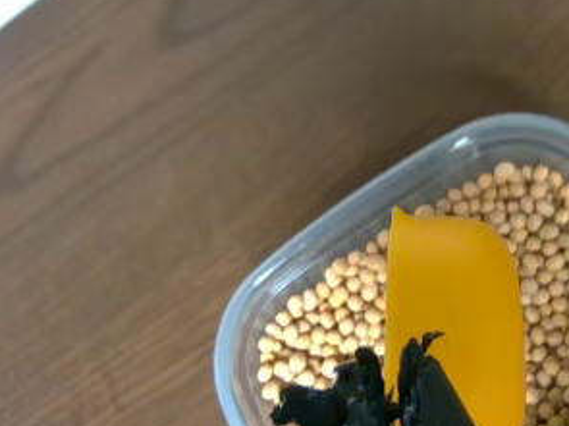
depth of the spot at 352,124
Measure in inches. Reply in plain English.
The camera is separated from the spot at 352,124 by 12.7 in.
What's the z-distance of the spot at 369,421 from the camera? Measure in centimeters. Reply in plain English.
The spot at 369,421 has a depth from the camera of 7.9 cm.
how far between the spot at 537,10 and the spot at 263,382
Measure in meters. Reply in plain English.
The spot at 537,10 and the spot at 263,382 are 0.222 m apart.
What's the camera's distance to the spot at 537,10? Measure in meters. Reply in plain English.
Relative to the camera, the spot at 537,10 sits at a depth of 0.299 m.
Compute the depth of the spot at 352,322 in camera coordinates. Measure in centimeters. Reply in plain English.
The spot at 352,322 is at a depth of 24.2 cm.
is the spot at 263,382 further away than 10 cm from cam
Yes
